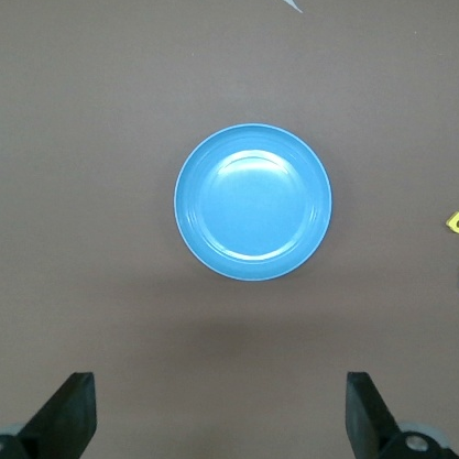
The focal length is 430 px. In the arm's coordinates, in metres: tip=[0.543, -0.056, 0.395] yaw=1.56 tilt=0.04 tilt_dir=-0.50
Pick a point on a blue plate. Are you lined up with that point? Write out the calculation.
Blue plate: at (252, 204)
Spot straight below the gripper: (247, 230)
Error right in the image ≈ 0.008 m
Error up in the image ≈ 0.034 m
Image right, in the arm's axes = (cos(yaw), sin(yaw)) = (cos(1.56), sin(1.56)) = (0.011, 1.000)
Image up, in the arm's axes = (-sin(yaw), cos(yaw)) = (-1.000, 0.011)
Move = error right × image right + error up × image up = 0.008 × (0.011, 1.000) + 0.034 × (-1.000, 0.011) = (-0.034, 0.008) m
Goal = tip + move = (0.543, -0.056) + (-0.034, 0.008) = (0.509, -0.048) m
Length of the move = √((-0.034)² + 0.008²) = 0.035 m
Lined up (within 0.02 m)? 0.035 ≥ 0.02, so no
